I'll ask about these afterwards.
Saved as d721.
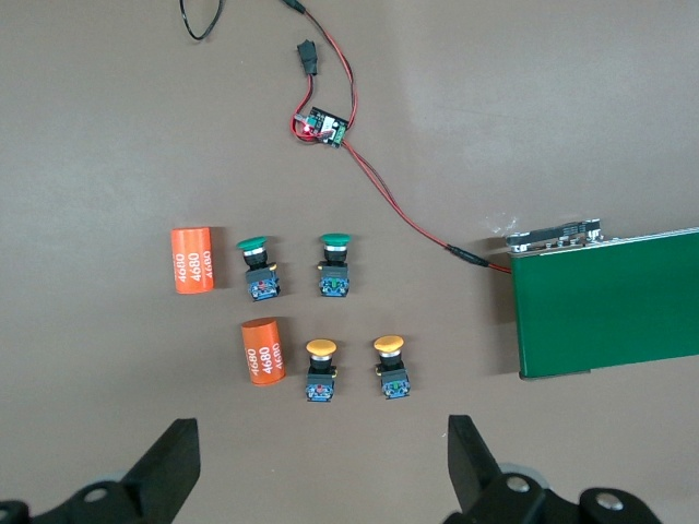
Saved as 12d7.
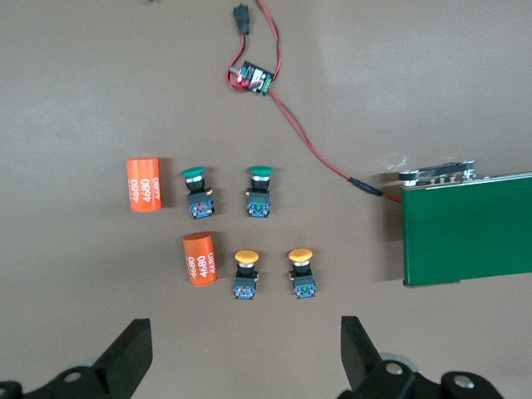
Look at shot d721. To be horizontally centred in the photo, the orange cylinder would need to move right.
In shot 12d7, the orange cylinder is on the left.
